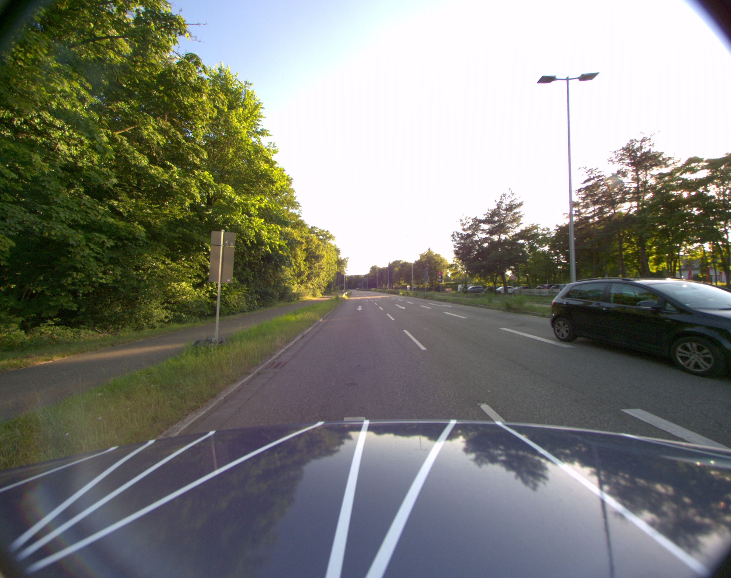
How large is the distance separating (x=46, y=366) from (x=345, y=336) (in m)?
6.93

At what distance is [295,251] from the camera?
92.4 ft

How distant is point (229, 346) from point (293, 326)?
3.12 metres

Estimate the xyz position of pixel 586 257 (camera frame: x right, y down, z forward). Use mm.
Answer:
(35403, -5500, 41386)

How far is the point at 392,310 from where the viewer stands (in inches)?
701

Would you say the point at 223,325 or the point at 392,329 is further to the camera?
the point at 223,325

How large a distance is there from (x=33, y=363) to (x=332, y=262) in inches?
2027

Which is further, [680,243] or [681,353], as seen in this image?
[680,243]

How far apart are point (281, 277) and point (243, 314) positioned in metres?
9.31

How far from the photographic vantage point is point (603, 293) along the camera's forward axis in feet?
18.3

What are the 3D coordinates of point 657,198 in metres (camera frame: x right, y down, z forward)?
(33.86, -10.89, 29.95)

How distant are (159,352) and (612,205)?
49.0 meters

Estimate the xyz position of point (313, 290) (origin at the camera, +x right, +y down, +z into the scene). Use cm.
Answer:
(-895, -21, 4307)

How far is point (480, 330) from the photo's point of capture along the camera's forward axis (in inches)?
369

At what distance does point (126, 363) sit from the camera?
576cm

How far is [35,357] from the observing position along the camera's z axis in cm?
593

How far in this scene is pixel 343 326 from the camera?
11.4m

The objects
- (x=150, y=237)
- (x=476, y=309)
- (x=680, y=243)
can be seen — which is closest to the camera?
(x=150, y=237)

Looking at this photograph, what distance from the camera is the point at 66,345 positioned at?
7063mm

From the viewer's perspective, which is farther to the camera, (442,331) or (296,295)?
(296,295)

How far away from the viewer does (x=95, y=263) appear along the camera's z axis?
7886mm

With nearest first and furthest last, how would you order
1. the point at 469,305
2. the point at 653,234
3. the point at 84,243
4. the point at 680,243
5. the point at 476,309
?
1. the point at 84,243
2. the point at 476,309
3. the point at 469,305
4. the point at 680,243
5. the point at 653,234

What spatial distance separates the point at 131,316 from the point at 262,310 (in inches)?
393
